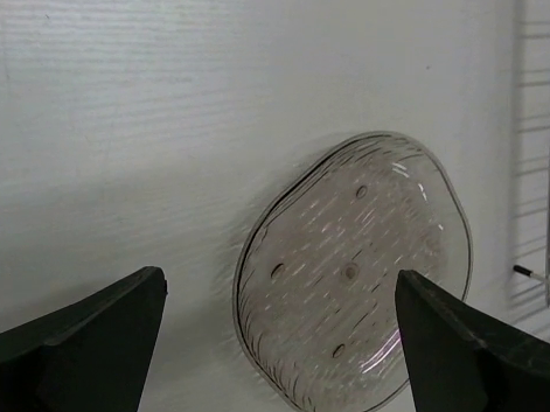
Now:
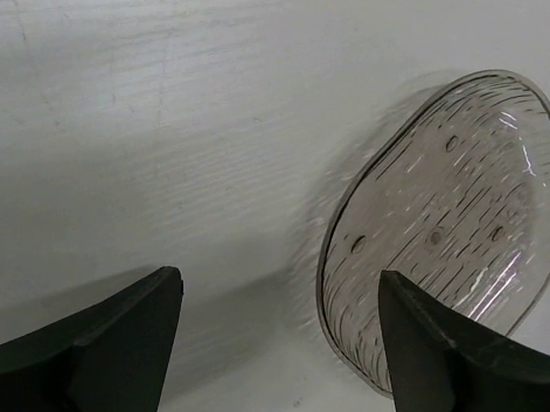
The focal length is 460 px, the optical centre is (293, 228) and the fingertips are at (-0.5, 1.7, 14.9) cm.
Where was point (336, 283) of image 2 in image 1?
[255, 304]
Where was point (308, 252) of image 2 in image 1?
[230, 275]
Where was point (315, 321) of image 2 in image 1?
[235, 340]
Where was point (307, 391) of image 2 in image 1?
[229, 407]
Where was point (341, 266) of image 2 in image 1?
[260, 289]
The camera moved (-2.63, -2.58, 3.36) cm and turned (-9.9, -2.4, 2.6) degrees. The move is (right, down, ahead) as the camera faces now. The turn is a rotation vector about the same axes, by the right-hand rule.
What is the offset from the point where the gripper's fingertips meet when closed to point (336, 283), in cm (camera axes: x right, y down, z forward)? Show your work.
Same point in image 1: (255, 304)
Lens distortion: small
With the camera's turn undone = (255, 304) rotated by (9.9, 2.4, -2.6) degrees = (276, 225)
Parallax in x = 276 - 336 = -60 px
Pixels from centre = 276 - 293 = -17 px
Depth = (focal length · move right - pixels from centre · move ahead) / parallax = (460 · (-2.63) - (-17) · 3.36) / (-60) = (-1209.8 - (-57.12)) / (-60) = -1152.68 / (-60) = 19.2 cm
Right of the camera = (x - centre x) · depth / focal length = (336 - 293) · 19.2 / 460 = 1.8 cm
Down from the camera = (y - centre y) · depth / focal length = (283 - 228) · 19.2 / 460 = 2.3 cm
From the fingertips = (right, down, depth) - fingertips = (1.8, 2.3, 19.2) - (-0.5, 1.7, 14.9) = (2.3, 0.6, 4.3) cm
Would the fingertips close on that exact spot? no
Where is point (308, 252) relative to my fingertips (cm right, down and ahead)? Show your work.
Same point in image 1: (230, 275)
Lens distortion: small
With the camera's turn undone = (230, 275) rotated by (9.9, 2.4, -2.6) degrees = (250, 198)
Parallax in x = 250 - 308 = -58 px
Pixels from centre = 250 - 293 = -43 px
Depth = (focal length · move right - pixels from centre · move ahead) / parallax = (460 · (-2.63) - (-43) · 3.36) / (-58) = (-1209.8 - (-144.48)) / (-58) = -1065.32 / (-58) = 18.4 cm
Right of the camera = (x - centre x) · depth / focal length = (308 - 293) · 18.4 / 460 = 0.6 cm
Down from the camera = (y - centre y) · depth / focal length = (252 - 228) · 18.4 / 460 = 1.0 cm
From the fingertips = (right, down, depth) - fingertips = (0.6, 1.0, 18.4) - (-0.5, 1.7, 14.9) = (1.1, -0.7, 3.5) cm
Would the fingertips close on that exact spot? no
